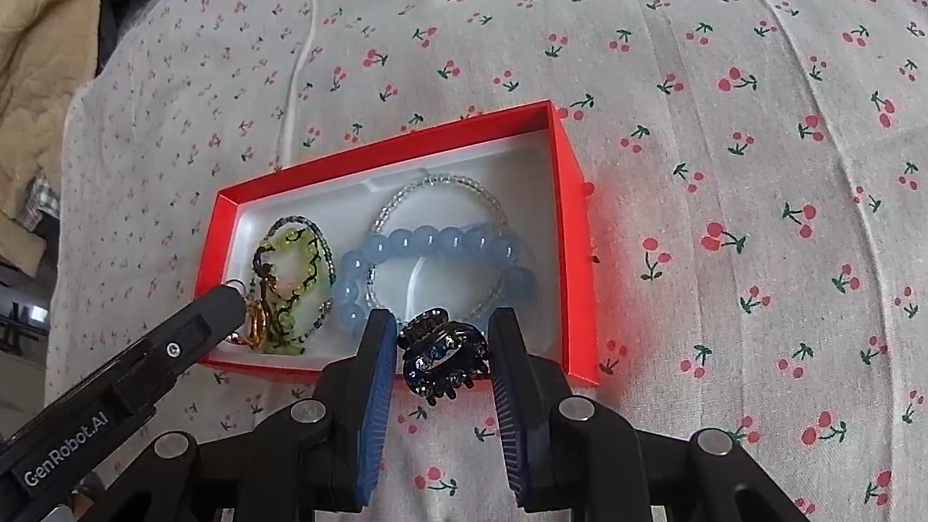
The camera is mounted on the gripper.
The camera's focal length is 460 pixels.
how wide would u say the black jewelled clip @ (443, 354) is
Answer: 24 mm
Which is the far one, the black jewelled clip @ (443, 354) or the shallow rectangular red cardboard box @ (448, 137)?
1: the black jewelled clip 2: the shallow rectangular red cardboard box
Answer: 2
